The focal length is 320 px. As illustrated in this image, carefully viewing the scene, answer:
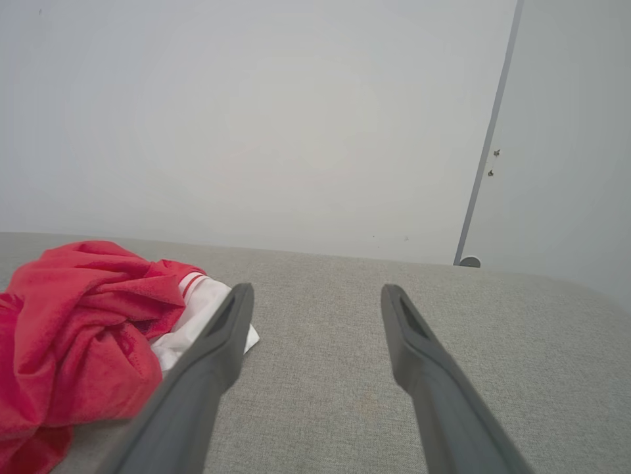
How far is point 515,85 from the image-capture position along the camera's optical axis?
55.3 cm

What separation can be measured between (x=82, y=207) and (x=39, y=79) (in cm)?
24.7

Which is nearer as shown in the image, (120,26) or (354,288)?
(354,288)

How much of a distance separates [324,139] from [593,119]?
476 mm

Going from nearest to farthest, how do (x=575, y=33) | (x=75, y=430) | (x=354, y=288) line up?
(x=75, y=430) → (x=354, y=288) → (x=575, y=33)

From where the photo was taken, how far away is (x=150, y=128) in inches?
23.36

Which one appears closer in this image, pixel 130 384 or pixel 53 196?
pixel 130 384

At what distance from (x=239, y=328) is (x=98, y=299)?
0.546 ft

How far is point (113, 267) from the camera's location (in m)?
0.234

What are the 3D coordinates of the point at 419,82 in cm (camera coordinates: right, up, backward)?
(16.5, 24.4, -51.5)

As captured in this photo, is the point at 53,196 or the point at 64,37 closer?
the point at 64,37

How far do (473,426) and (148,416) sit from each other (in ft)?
0.204

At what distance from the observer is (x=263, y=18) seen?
499 millimetres

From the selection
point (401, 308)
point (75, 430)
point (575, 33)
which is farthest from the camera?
point (575, 33)

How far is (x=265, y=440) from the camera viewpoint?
0.215 metres

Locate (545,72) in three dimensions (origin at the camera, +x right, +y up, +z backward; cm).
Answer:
(38.8, 27.7, -53.8)

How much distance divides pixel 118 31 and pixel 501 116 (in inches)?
26.47

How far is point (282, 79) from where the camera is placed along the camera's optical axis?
535 millimetres

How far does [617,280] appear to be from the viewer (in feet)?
2.214

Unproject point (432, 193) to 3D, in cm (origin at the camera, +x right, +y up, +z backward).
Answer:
(21.2, 7.7, -58.9)

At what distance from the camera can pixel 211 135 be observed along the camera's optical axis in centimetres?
58.7

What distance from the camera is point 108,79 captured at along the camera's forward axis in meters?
0.562

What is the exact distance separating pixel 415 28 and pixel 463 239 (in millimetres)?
395
